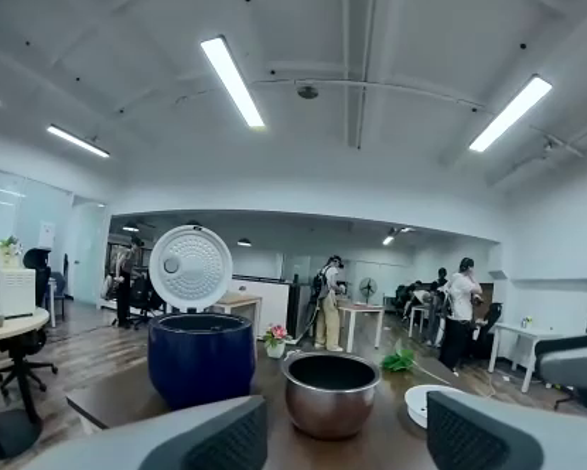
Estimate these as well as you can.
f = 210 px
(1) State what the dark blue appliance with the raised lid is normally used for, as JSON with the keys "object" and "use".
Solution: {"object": "rice cooker", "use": "cooking rice"}
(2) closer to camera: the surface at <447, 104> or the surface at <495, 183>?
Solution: surface at <447, 104>
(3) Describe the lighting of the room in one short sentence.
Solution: Bright white ceiling strip lights give the room a cool, bluish-grey look.
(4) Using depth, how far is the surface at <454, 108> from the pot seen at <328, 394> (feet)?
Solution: 11
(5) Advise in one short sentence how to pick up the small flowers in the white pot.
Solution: Grip the white pot gently by its sides and keep it upright, without squeezing the flowers.
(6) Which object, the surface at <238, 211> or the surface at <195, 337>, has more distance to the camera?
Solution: surface at <238, 211>
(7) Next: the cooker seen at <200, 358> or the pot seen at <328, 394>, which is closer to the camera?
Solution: pot
